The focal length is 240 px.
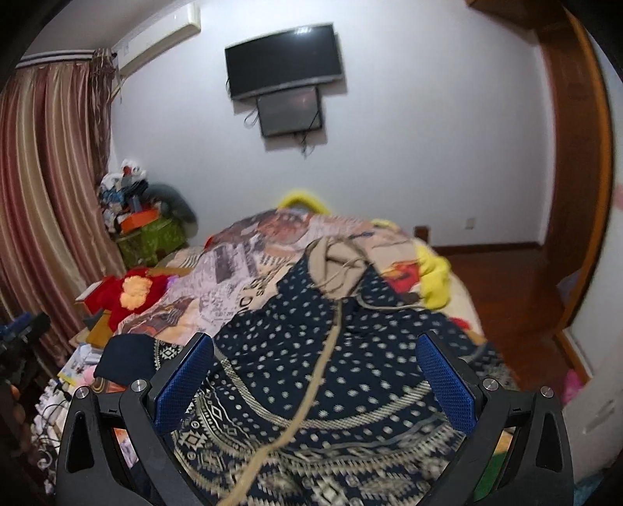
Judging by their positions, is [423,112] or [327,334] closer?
[327,334]

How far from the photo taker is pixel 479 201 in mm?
1442

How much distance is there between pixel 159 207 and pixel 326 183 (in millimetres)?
1252

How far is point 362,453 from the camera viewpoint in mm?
195

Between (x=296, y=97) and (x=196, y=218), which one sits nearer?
(x=296, y=97)

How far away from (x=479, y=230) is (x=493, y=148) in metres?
0.655

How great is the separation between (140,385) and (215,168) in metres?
1.791

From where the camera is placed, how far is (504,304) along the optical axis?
1.079 metres

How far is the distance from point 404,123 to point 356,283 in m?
1.319

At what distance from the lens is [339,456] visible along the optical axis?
0.190m

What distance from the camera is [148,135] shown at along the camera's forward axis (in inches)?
56.31

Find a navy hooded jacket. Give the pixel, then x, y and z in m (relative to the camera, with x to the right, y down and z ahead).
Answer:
(331, 373), at (0.026, 0.169, 0.333)

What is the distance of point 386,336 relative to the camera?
1.216 feet

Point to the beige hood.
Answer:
(339,269)

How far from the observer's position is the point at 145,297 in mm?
647

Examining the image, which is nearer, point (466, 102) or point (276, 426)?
point (276, 426)

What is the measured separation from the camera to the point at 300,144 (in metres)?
1.434

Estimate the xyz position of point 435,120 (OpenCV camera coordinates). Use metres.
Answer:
(0.797, -0.930, 1.226)

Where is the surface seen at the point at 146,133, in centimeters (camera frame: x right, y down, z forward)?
(-140.6, -107.8, 142.1)
